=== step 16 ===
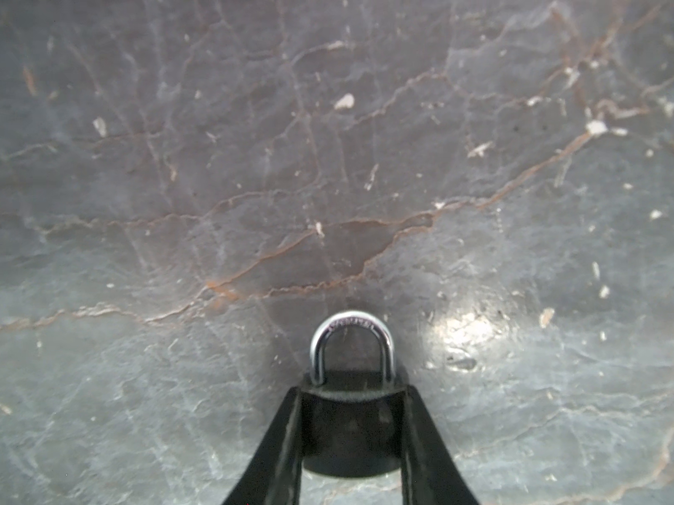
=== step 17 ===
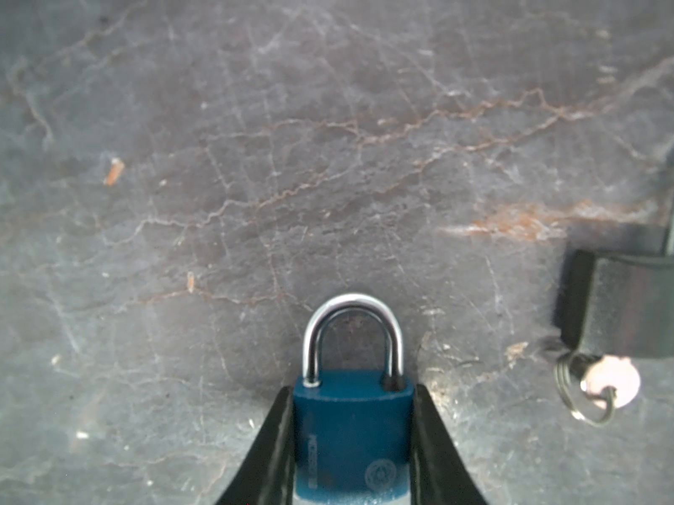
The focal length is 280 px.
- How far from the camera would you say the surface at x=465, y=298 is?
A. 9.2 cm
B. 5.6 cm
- A
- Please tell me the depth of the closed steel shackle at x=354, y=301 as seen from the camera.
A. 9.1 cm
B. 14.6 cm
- A
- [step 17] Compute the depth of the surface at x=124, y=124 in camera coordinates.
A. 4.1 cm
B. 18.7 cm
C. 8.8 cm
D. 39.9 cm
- C
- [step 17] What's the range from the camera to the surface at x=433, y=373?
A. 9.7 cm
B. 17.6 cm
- A
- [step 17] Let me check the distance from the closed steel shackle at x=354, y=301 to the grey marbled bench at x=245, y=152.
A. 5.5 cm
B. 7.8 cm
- A
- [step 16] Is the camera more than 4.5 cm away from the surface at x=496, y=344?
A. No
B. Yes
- B
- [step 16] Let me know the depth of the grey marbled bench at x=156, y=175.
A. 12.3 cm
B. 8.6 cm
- B
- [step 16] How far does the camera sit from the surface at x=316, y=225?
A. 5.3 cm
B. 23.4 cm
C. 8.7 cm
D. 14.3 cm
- C
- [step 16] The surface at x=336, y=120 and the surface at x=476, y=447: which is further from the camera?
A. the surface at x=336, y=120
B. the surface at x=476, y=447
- B
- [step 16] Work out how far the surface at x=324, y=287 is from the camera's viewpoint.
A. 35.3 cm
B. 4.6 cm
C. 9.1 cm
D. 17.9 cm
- C
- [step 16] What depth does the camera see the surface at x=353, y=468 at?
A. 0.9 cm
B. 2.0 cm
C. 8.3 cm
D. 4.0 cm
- C
